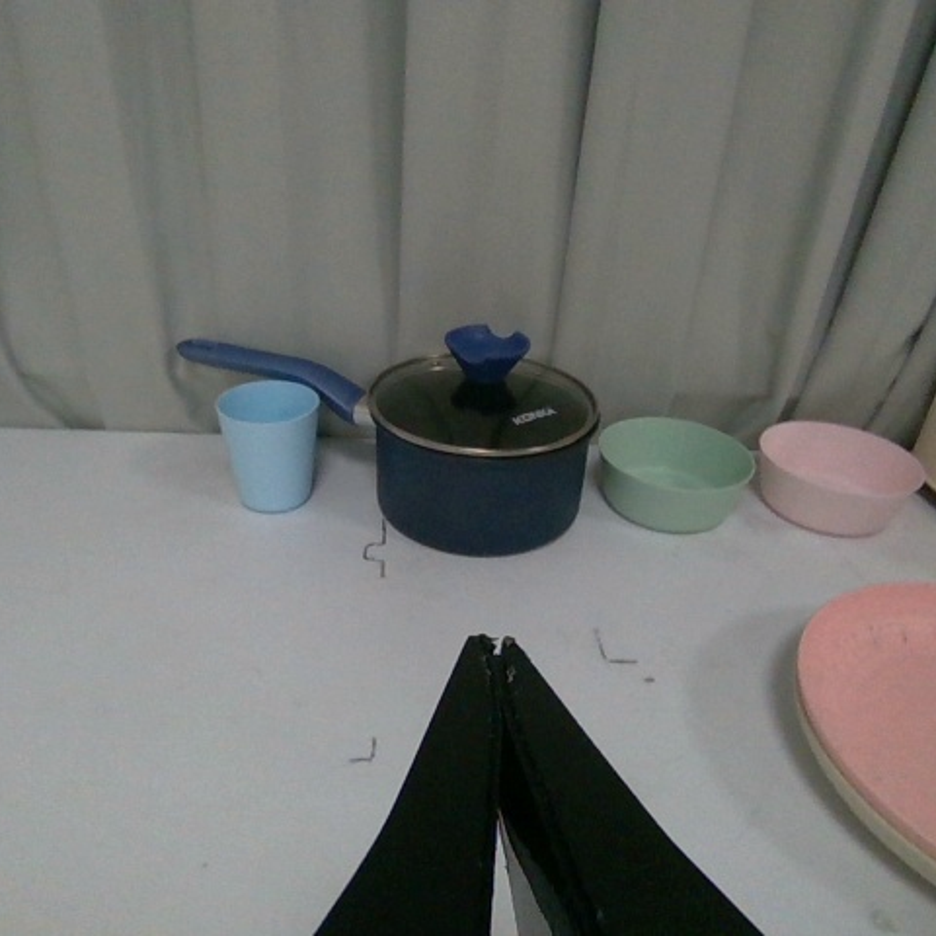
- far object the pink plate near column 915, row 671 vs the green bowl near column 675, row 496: the green bowl
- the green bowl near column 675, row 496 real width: 0.114 m
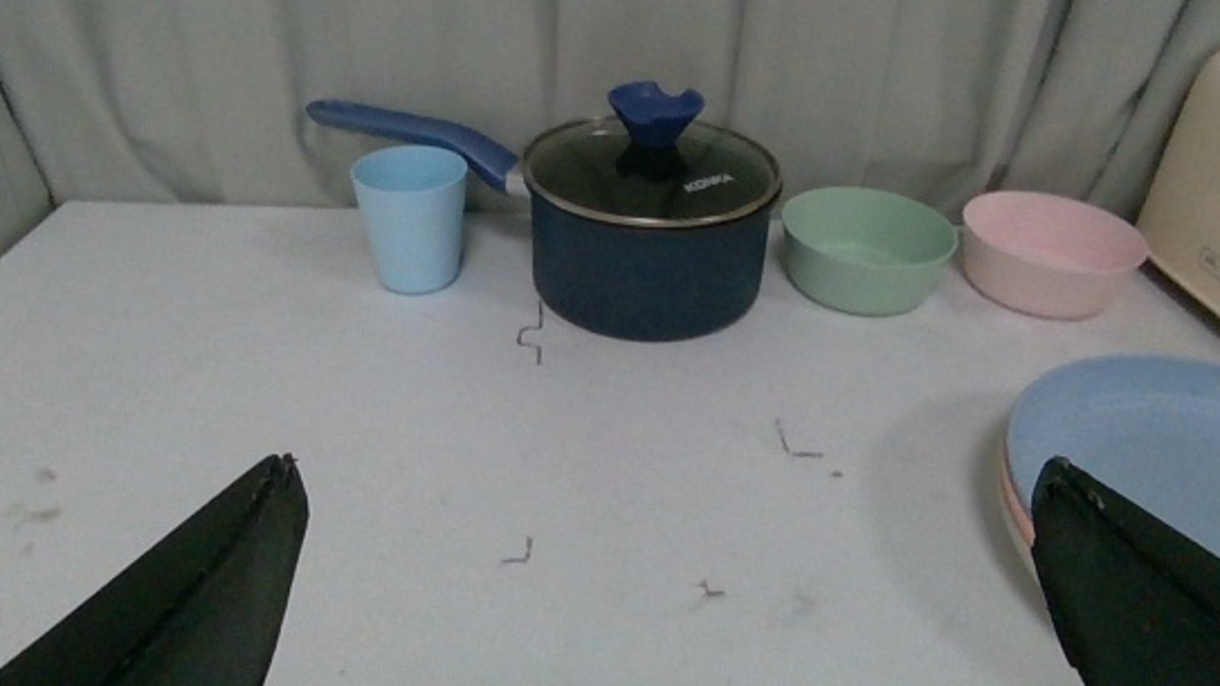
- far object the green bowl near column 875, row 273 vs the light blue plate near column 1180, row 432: the green bowl
